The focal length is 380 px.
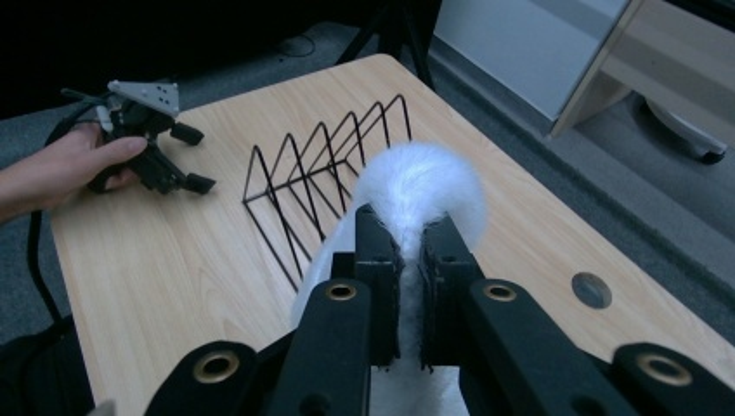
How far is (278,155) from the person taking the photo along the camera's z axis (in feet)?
1.800

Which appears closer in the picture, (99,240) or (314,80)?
(99,240)

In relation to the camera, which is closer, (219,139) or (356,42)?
(219,139)

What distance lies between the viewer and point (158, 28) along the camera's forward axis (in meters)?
1.299

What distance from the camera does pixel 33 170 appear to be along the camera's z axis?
0.390m

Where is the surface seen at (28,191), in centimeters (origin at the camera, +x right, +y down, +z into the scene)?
(-35.2, -1.7, 39.0)

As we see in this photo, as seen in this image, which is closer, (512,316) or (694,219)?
(512,316)

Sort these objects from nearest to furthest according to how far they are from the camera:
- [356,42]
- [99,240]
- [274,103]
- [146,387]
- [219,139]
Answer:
1. [146,387]
2. [99,240]
3. [219,139]
4. [274,103]
5. [356,42]

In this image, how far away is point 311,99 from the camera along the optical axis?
24.83 inches

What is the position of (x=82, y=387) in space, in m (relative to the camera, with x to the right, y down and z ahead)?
(-0.314, 0.199, 0.413)

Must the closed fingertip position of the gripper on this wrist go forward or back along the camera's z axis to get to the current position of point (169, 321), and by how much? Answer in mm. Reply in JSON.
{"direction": "forward", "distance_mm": 278}

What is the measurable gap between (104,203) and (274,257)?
9.14 inches

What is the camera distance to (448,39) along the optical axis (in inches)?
68.80

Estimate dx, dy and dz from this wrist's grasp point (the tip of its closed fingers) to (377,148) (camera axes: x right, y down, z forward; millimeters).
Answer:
(7, -97, 461)

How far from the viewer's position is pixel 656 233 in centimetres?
127.3

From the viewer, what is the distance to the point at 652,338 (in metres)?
0.427

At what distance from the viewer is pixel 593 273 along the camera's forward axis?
474mm

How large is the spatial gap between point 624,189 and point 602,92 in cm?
40.2

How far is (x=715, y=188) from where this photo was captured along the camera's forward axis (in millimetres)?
1433

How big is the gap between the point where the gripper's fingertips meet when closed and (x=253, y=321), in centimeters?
33.5

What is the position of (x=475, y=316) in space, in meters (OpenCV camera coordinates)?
(0.019, 0.019, 0.067)

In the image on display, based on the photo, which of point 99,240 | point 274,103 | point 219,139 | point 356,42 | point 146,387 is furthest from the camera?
point 356,42

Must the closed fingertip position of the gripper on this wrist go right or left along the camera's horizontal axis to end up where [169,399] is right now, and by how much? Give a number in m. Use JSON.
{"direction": "left", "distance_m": 0.035}

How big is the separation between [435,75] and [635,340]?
153.3 cm

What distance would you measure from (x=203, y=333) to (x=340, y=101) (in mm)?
416

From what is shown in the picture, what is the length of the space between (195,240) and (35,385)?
0.696 ft

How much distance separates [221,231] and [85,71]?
1.214 m
